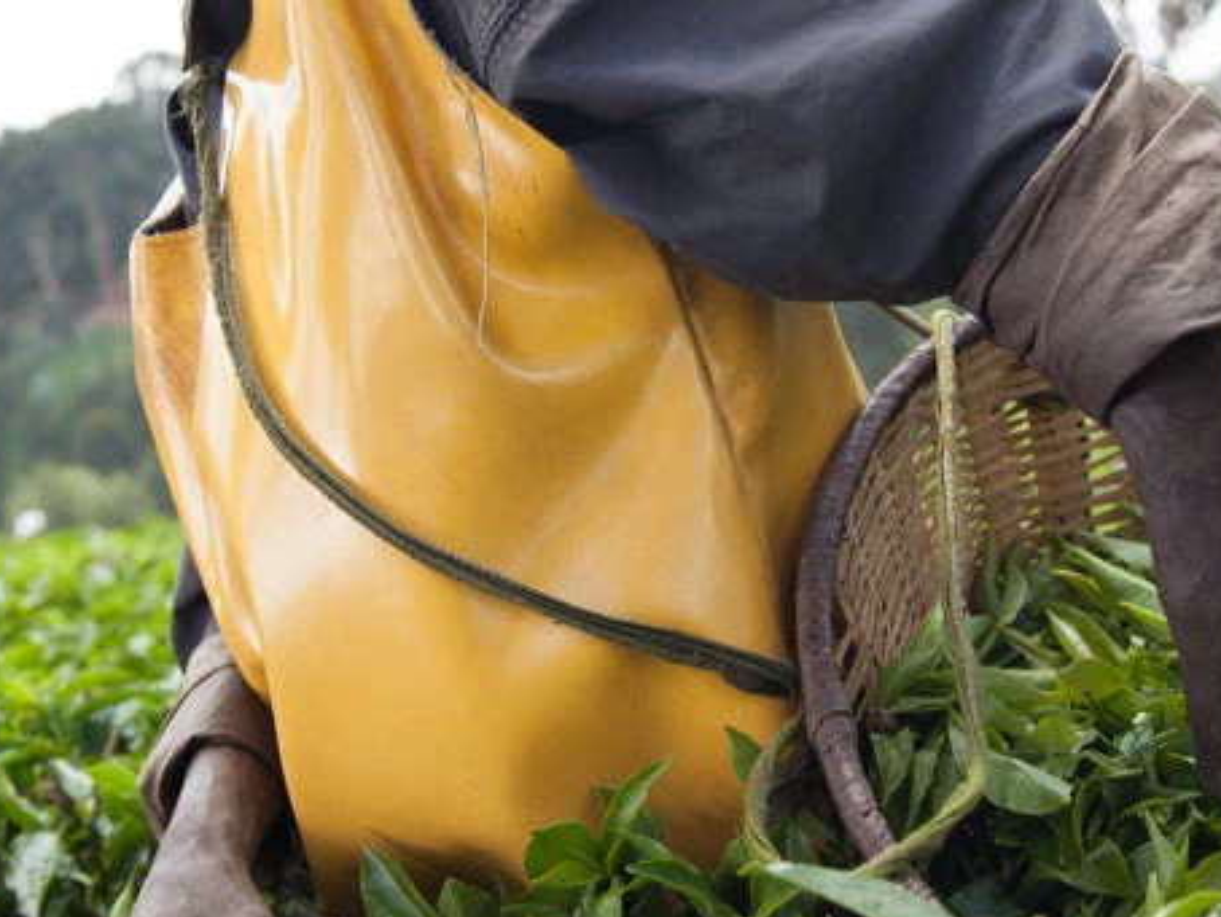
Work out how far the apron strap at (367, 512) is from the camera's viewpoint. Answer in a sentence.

It's 39.8 in away.

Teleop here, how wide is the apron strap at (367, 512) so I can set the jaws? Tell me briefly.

Around 0.4 in across.

